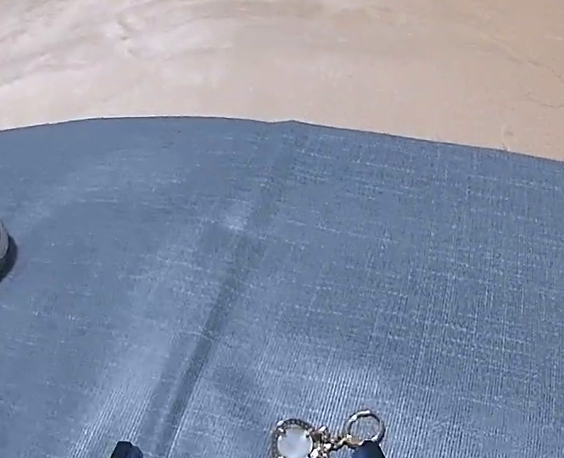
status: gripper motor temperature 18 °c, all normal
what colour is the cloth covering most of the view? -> it's a greyish blue.
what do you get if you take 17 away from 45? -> 45 minus 17 is 28.
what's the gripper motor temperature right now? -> 18 °c
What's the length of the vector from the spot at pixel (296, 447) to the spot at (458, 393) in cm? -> ~4.7 centimeters
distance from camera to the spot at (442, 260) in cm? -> ~16.3 centimeters
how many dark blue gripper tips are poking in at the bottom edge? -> two of them
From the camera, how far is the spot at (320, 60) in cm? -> ~26.1 centimeters
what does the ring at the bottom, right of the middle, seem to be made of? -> it looks like it's made of shiny metal.
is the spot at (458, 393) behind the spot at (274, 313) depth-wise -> Nope
